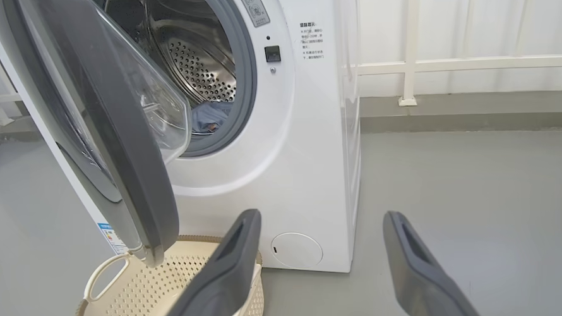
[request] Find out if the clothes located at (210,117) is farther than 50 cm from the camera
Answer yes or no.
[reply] yes
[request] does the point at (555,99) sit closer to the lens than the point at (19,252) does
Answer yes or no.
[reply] no
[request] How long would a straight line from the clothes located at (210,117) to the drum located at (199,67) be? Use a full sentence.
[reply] Measured in 3D, the distance from the clothes located at (210,117) to the drum located at (199,67) is 23.2 cm.
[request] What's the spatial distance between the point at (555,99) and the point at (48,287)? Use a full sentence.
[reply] The point at (555,99) and the point at (48,287) are 171.3 cm apart.
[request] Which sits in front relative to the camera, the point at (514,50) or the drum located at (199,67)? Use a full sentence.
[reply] Depth-wise, of the point at (514,50) and the drum located at (199,67), the nearer is the drum located at (199,67).
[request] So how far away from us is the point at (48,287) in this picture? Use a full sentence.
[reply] Along the camera's viewing axis, the point at (48,287) is 76.6 cm out.
